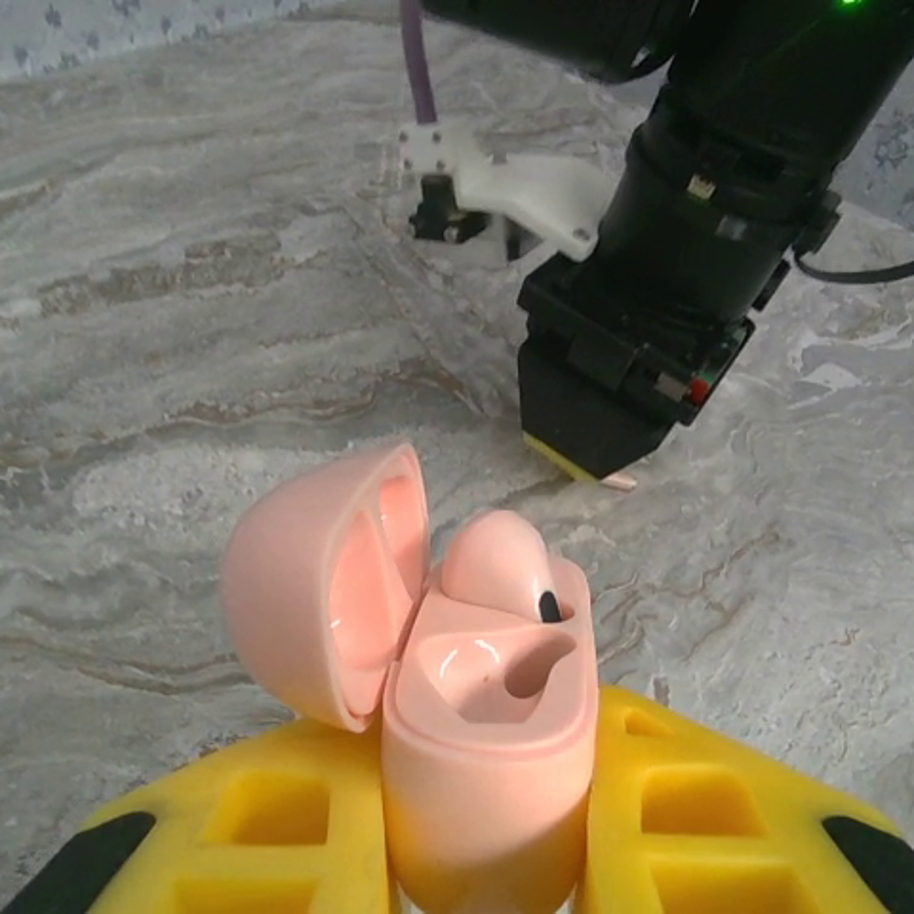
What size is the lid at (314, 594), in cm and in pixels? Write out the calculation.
Real span ≈ 2.6 cm
Edges: (275, 696), (370, 450)
Apparent span = √((370 − 275)² + (696 − 450)²) = 264 px
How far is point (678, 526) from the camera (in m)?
0.31
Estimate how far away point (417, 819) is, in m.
0.07
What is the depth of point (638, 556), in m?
0.30
